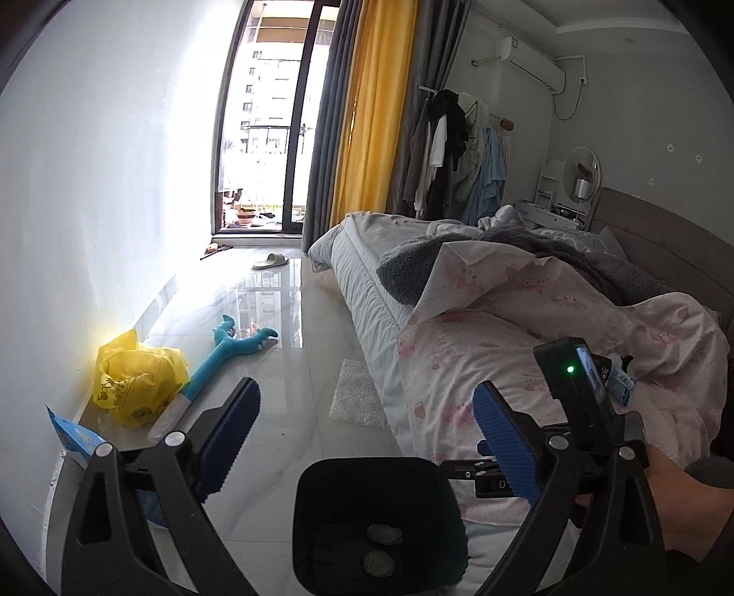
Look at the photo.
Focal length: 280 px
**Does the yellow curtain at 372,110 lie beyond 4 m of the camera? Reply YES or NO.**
NO.

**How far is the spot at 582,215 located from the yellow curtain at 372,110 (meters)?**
1.92 m.

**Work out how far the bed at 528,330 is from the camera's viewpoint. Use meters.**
0.46 m.

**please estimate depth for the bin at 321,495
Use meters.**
0.38 m.

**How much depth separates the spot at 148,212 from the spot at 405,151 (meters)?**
0.90 m.

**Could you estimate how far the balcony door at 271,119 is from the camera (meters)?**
1.92 m.

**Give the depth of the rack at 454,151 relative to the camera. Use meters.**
1.72 m.

